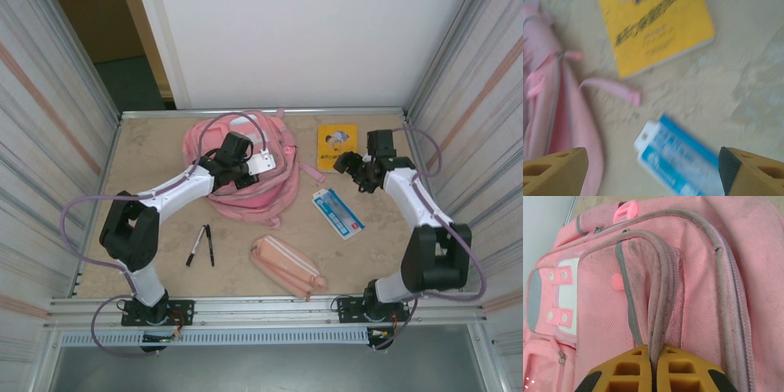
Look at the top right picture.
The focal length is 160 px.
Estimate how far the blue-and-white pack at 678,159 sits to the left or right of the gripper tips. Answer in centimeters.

3.2 centimeters to the right

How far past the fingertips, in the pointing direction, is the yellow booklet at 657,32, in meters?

0.158 meters

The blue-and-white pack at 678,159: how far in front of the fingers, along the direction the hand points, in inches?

3.4 inches

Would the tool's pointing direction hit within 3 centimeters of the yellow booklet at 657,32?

no

